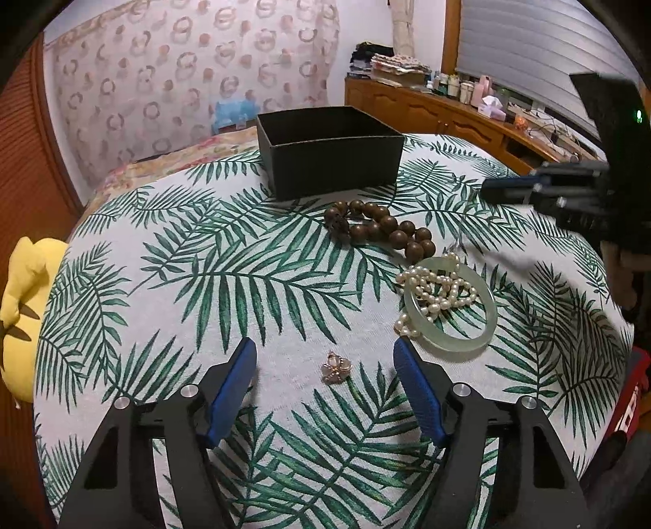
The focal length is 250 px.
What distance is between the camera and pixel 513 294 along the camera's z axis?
0.159 m

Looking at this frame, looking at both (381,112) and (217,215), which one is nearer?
(217,215)

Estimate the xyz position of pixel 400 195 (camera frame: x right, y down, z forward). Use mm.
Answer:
(76, -82, 234)

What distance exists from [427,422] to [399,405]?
0.049 metres

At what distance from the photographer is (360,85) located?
62.54 inches

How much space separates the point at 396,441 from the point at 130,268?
0.232 metres

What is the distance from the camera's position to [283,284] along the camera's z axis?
0.163 metres

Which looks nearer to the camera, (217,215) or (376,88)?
(217,215)

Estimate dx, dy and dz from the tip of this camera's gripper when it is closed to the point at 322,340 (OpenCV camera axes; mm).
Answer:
(-2, 1, 8)

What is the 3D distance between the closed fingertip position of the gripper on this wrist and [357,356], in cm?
2.0

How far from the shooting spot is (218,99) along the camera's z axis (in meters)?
1.440

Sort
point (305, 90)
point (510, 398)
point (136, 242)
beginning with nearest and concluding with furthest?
point (510, 398) < point (136, 242) < point (305, 90)

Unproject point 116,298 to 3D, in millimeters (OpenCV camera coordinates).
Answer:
(-168, 17, 148)

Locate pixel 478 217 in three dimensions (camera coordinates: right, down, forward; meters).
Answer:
(0.158, -0.062, 0.219)

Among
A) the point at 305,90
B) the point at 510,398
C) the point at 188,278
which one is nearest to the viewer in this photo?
the point at 510,398

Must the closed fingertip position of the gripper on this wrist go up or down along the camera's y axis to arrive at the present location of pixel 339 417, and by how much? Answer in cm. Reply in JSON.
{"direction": "down", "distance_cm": 3.5}

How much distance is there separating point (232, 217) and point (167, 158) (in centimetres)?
122.5

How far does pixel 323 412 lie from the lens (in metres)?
0.113

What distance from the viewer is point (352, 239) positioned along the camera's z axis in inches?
7.13

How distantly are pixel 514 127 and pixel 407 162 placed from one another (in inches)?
50.35

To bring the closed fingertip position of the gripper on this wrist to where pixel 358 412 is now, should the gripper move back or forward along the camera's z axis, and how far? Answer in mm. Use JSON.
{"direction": "back", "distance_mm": 18}

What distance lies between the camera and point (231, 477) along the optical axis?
0.087 metres

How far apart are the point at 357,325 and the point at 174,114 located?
2.080 metres

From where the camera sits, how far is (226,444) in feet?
0.323

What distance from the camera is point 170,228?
0.201 metres

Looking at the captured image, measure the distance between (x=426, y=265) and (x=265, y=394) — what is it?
0.130 metres

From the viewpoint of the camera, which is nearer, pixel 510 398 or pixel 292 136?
pixel 510 398
